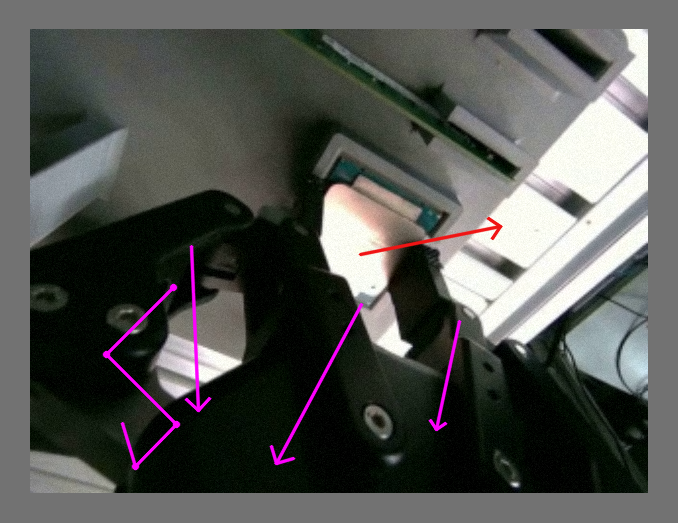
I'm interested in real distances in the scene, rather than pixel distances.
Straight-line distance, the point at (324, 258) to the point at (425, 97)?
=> ~7.4 cm.
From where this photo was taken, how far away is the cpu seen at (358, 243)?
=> ~14.7 cm.
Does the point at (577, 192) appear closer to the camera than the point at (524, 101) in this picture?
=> No.
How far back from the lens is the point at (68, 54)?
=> ~12.9 cm.
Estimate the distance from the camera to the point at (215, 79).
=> ~13.3 cm.
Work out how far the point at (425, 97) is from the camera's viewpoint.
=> ~13.5 cm.
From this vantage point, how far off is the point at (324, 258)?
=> ~10.4 cm.
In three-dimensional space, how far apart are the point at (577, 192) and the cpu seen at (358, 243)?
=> ~9.8 cm.
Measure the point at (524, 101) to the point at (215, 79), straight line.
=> ~10.9 cm.
